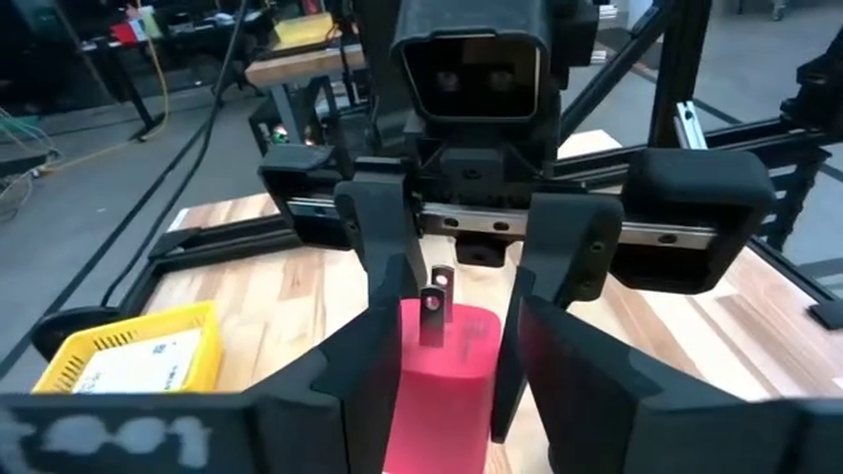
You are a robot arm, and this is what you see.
**Aligning with the yellow bin at (194, 316). Lateral correction? Vertical correction?
a: 252 mm right / 170 mm down b: 252 mm right / 170 mm up c: 252 mm left / 170 mm up d: 252 mm left / 170 mm down**
d: 252 mm left / 170 mm down

**Forward distance along the gripper's pointing direction, fingertips to the yellow bin at (194, 316)?
a: 293 mm b: 156 mm**
a: 293 mm

